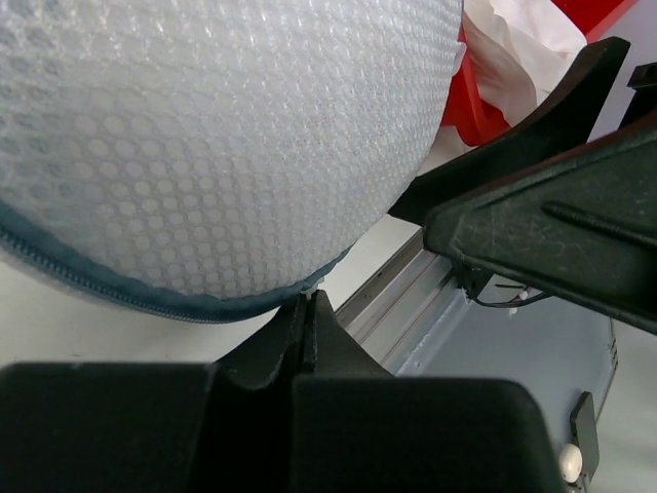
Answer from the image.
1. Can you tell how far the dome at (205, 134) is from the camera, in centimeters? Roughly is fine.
roughly 7 cm
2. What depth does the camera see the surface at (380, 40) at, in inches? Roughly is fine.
roughly 4 in
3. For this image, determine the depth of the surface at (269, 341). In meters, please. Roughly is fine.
roughly 0.09 m
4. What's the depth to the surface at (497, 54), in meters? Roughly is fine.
roughly 0.23 m
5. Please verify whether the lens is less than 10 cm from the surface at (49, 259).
yes
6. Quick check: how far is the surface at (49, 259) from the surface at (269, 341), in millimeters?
roughly 47 mm
